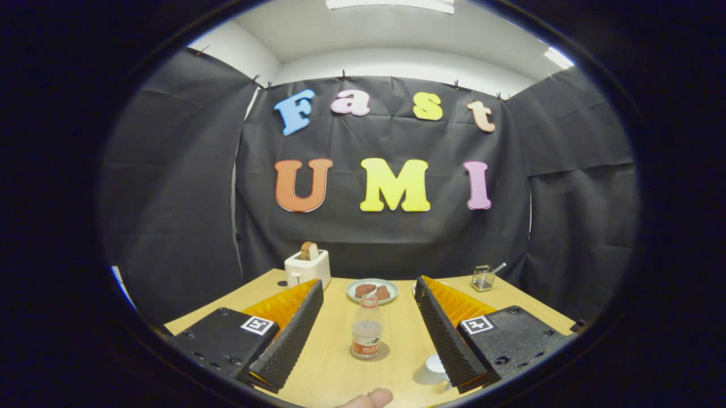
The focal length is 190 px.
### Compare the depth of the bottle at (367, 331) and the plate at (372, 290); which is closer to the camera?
The bottle is closer.

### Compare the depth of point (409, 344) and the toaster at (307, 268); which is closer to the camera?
Point (409, 344) is closer.

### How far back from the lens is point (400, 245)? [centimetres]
Maybe 86 cm.

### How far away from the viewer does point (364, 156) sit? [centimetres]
The camera is 90 cm from point (364, 156).

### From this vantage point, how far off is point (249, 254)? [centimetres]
Roughly 88 cm from the viewpoint.

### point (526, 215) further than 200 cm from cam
Nope

